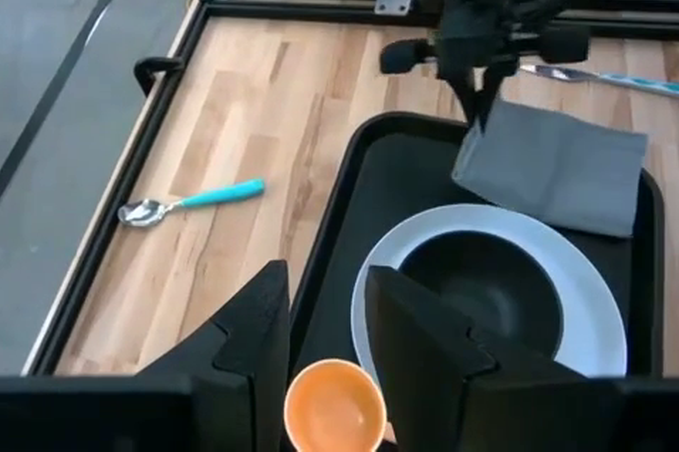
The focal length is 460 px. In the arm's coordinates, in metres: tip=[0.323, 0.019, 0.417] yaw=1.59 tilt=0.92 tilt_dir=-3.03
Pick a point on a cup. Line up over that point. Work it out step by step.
Cup: at (335, 418)
Spot straight below the gripper: (348, 435)
Error right in the picture ≈ -0.010 m
Error up in the picture ≈ 0.014 m
Picture right, in the arm's axes = (cos(yaw), sin(yaw)) = (cos(1.59), sin(1.59)) = (-0.019, 1.000)
Picture up, in the arm's axes = (-sin(yaw), cos(yaw)) = (-1.000, -0.019)
Move = error right × picture right + error up × picture up = -0.010 × (-0.019, 1.000) + 0.014 × (-1.000, -0.019) = (-0.014, -0.010) m
Target = tip + move = (0.323, 0.019) + (-0.014, -0.010) = (0.309, 0.009) m
Distance to move = √((-0.014)² + (-0.010)²) = 0.017 m
Lined up already (within 0.02 m)? 0.017 < 0.02, so yes
